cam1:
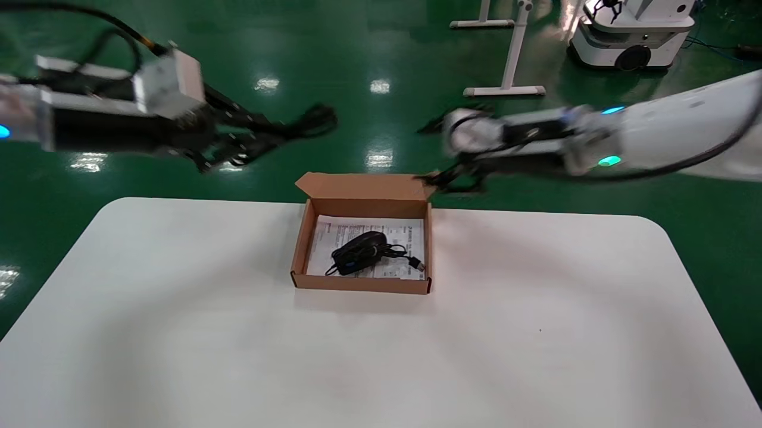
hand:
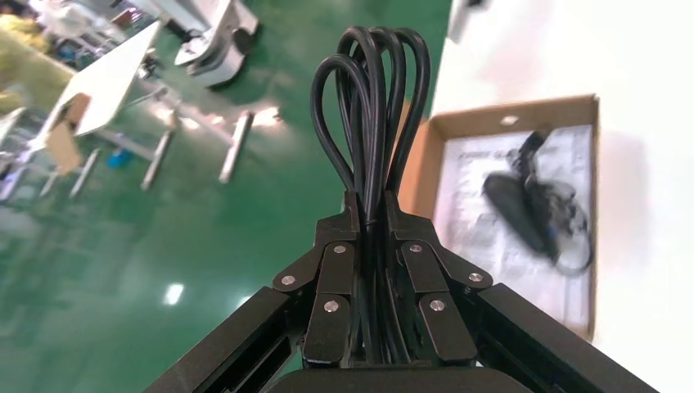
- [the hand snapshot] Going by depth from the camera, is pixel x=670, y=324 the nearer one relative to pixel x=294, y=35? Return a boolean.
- true
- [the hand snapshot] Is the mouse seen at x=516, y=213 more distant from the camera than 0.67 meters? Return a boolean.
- false
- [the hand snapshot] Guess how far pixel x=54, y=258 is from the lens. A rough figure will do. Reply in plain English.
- I'd say 3.0 meters.
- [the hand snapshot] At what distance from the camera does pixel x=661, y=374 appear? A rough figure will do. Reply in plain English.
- It's roughly 0.3 meters from the lens.
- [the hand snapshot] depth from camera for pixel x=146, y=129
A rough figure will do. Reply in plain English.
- It's roughly 3.2 meters from the lens.
